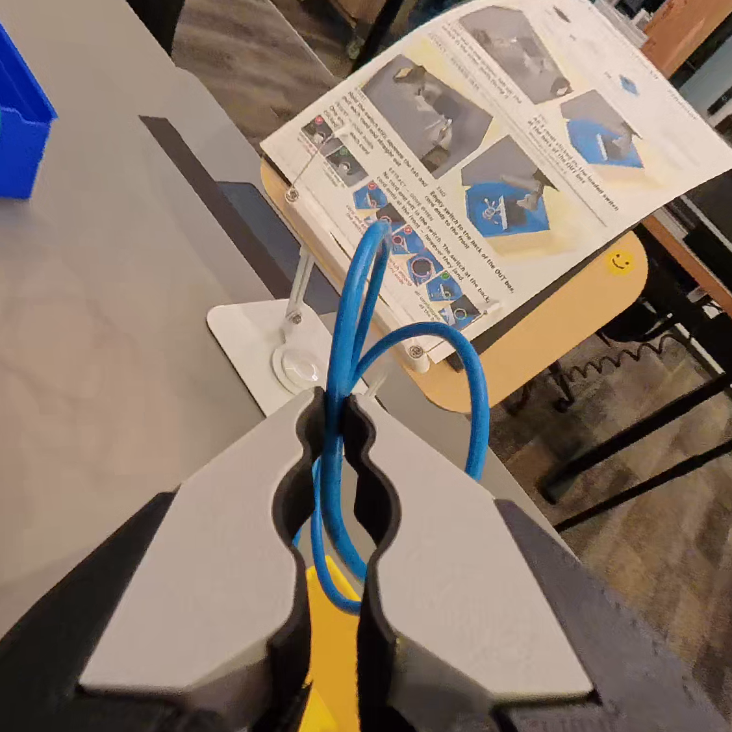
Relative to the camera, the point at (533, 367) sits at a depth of 19 in.
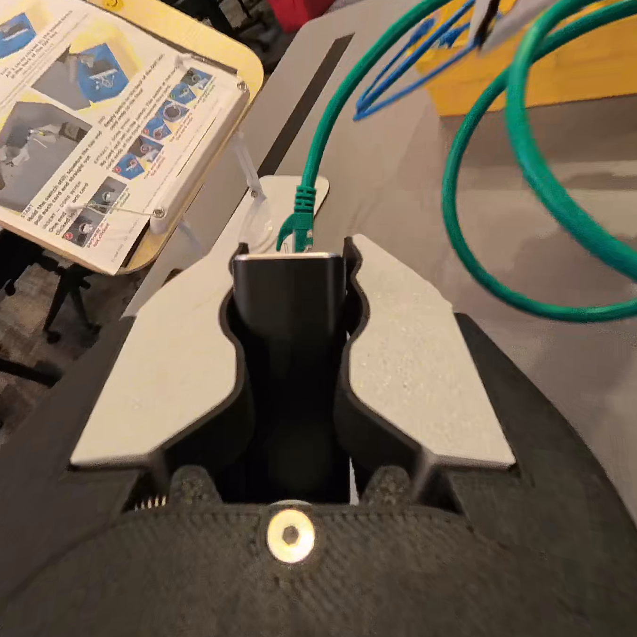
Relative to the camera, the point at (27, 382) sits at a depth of 81 in.
